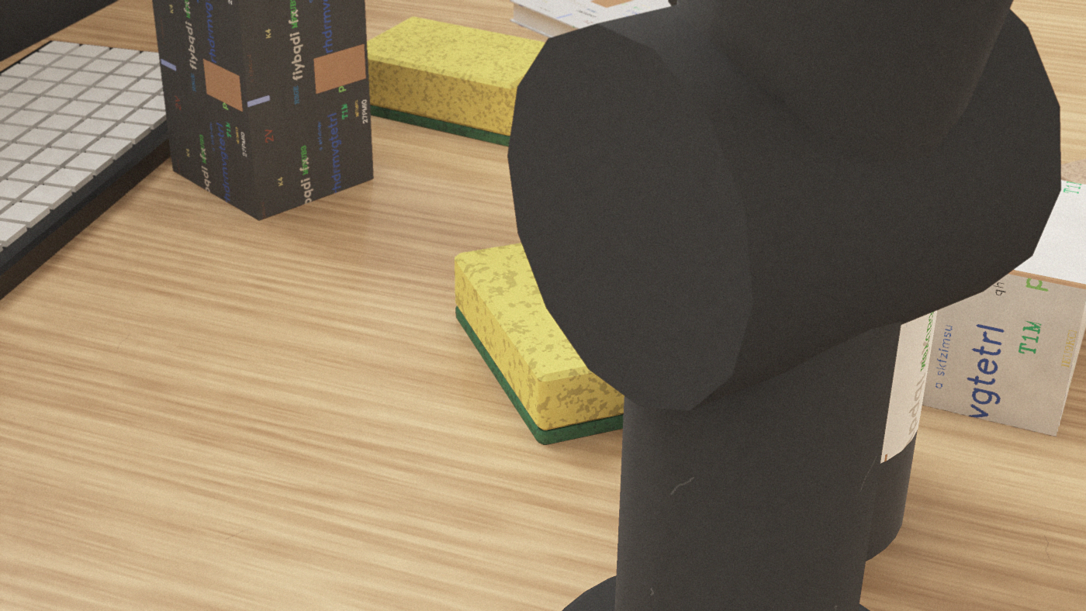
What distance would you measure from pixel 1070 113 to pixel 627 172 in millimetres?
606

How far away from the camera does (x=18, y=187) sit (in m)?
0.703

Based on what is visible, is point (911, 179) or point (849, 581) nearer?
point (911, 179)

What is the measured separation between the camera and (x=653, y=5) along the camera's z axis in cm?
94.4

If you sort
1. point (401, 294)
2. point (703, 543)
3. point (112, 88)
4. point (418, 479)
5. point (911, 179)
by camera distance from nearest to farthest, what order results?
1. point (911, 179)
2. point (703, 543)
3. point (418, 479)
4. point (401, 294)
5. point (112, 88)

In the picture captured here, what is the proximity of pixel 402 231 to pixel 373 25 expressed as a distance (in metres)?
0.282

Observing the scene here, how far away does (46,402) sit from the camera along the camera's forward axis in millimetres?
580

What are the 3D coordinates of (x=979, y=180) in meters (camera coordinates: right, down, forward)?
(0.089, -0.026, 0.310)

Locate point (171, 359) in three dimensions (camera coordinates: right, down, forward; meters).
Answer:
(-0.148, 0.022, 0.607)

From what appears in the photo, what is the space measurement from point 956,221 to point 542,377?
253 mm

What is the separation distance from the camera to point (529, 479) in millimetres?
540

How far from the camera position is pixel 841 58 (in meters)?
0.276

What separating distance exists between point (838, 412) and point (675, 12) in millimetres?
94

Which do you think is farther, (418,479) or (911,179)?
(418,479)

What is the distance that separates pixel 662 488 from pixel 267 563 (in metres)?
0.194

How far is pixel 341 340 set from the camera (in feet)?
2.037

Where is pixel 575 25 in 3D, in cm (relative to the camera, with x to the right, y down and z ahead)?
(2.0, -16.8, 91.1)

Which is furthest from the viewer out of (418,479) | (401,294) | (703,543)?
(401,294)

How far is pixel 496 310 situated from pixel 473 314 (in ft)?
0.090

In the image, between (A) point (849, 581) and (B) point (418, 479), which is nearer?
(A) point (849, 581)

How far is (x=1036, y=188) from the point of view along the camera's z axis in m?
0.321

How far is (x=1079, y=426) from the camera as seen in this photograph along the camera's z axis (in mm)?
573

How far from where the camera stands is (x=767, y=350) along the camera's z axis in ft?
0.969
